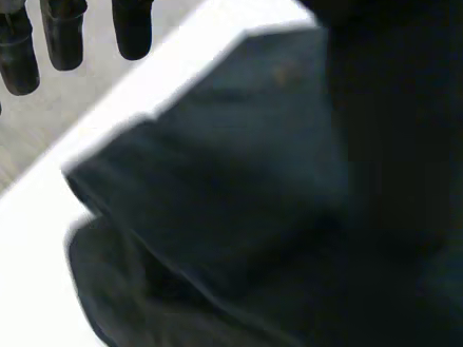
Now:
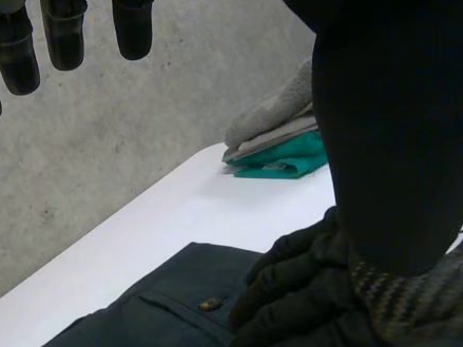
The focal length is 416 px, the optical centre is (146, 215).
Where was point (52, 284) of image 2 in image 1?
[94, 133]
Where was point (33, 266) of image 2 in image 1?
[73, 121]
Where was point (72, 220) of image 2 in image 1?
[107, 67]
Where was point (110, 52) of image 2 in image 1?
out of view
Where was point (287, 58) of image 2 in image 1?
out of view
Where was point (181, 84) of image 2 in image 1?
out of view
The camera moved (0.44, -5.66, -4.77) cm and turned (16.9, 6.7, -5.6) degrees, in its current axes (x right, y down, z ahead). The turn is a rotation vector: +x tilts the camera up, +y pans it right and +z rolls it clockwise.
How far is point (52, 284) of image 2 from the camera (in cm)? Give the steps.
Match in image 1: (94, 133)
Lens distortion: small
Corrected for the turn = (94, 133) rotated by (-16.9, -6.7, 5.6) degrees = (47, 249)
Shift in y = 249 − 284 = -35 px
Pixels from centre = 249 − 215 = 34 px
Depth = (focal length × move down − pixels from centre × move ahead) / shift = (416 × (-5.66) − 34 × (-4.77)) / (-35) = (-2354.56 − (-162.18)) / (-35) = -2192.38 / (-35) = 62.6 cm
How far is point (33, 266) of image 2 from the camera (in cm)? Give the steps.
Match in image 1: (73, 121)
Lens distortion: small
Corrected for the turn = (73, 121) rotated by (-16.9, -6.7, 5.6) degrees = (27, 235)
Shift in y = 235 − 266 = -31 px
Pixels from centre = 235 − 215 = 20 px
Depth = (focal length × move down − pixels from centre × move ahead) / shift = (416 × (-5.66) − 20 × (-4.77)) / (-31) = (-2354.56 − (-95.4)) / (-31) = -2259.16 / (-31) = 72.9 cm
